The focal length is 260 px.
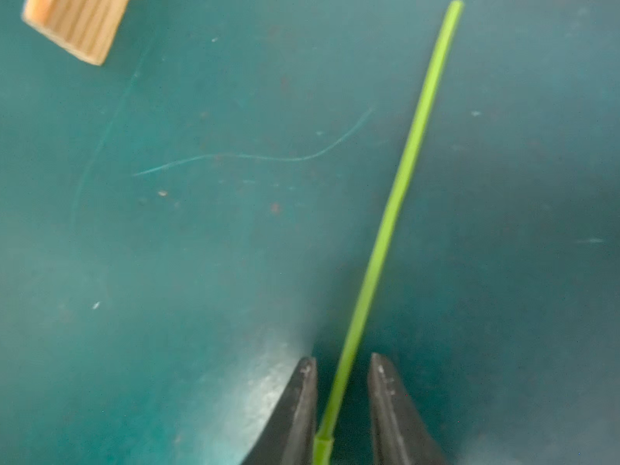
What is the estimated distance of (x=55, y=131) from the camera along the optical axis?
0.136m

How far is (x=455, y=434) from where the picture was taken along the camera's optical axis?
0.094 meters

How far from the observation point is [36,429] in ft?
0.403

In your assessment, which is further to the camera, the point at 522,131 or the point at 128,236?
the point at 128,236

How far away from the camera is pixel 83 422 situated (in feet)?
0.391

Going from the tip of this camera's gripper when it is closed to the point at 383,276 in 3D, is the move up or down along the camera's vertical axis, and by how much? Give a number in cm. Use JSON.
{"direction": "up", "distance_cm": 3.2}

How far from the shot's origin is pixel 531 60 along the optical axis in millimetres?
101

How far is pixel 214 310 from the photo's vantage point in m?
0.114

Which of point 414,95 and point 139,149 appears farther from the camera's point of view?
point 139,149

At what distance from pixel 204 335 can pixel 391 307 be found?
7.8cm

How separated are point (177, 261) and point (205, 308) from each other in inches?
0.90

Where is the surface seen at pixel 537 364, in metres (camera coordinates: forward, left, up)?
(0.091, -0.086, -0.047)

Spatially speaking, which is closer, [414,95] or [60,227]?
[414,95]

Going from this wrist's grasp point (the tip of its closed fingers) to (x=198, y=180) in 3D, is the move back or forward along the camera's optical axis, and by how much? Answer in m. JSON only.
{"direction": "forward", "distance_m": 0.026}

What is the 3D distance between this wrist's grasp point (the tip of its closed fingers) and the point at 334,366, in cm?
1.0

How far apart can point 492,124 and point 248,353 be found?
134 millimetres

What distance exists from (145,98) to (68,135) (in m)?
0.040

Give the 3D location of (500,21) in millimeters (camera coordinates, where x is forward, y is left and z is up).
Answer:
(104, -83, 86)

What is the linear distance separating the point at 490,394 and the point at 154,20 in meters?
0.214

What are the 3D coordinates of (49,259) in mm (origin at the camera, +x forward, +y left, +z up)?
(129, 115, -11)

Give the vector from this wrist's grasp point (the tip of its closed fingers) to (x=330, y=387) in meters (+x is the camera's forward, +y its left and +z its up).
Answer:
(0.008, 0.006, -0.007)

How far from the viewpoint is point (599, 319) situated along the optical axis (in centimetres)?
8.8

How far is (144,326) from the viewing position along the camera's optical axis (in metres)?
0.119

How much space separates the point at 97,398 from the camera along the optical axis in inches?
4.69

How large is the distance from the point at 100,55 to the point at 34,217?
0.251 feet
